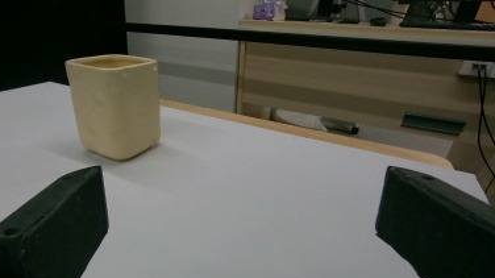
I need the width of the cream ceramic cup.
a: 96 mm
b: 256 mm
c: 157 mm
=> a
